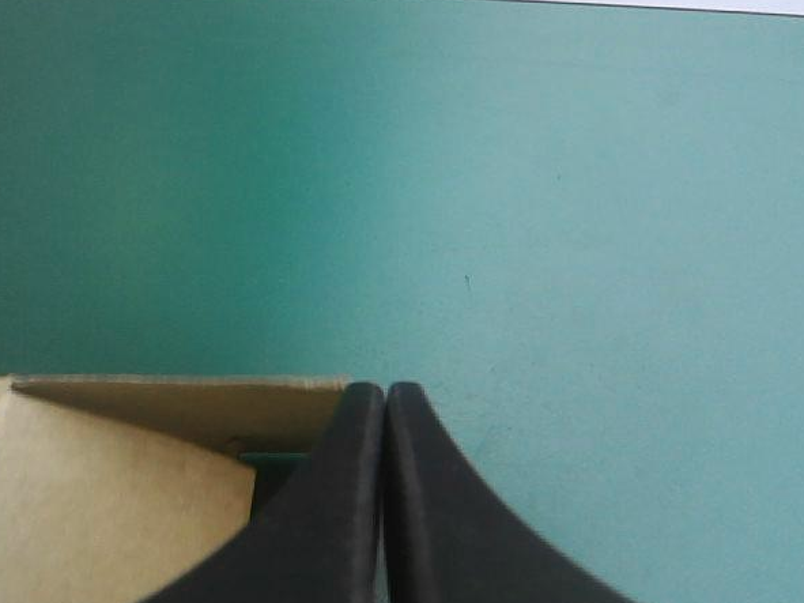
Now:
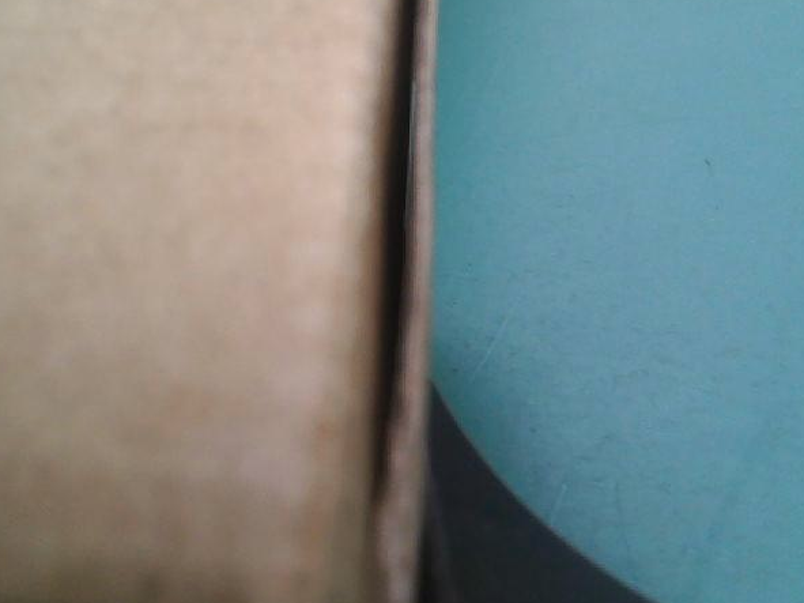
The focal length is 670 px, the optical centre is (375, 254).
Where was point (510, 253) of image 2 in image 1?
[351, 360]
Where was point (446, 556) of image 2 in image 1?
on the gripper
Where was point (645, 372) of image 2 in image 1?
hidden
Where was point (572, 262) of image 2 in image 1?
[386, 365]
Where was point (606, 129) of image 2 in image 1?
[408, 281]
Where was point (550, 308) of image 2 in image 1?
hidden
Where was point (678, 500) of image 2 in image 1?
hidden
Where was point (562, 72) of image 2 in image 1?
[385, 242]
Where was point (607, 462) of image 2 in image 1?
hidden
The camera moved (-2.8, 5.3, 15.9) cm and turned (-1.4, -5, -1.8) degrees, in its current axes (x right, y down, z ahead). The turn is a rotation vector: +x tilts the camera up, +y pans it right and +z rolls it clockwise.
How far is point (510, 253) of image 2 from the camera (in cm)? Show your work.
In image 1: (351, 360)
Lens distortion: small
Corrected for the turn = (351, 360) rotated by (1.4, 5, 1.8) degrees = (406, 343)
Disparity in x = 406 - 510 = -104 px
Pixels from centre = 406 - 375 = 31 px
Depth = (focal length × move right - pixels from centre × move ahead) / disparity = (670 × (-2.8) - 31 × 15.9) / (-104) = (-1876 - 492.9) / (-104) = -2368.9 / (-104) = 22.8 cm
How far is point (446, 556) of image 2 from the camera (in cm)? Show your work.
In image 1: it moves with the camera, so can't triangulate
Depth ≈ 6.9 cm
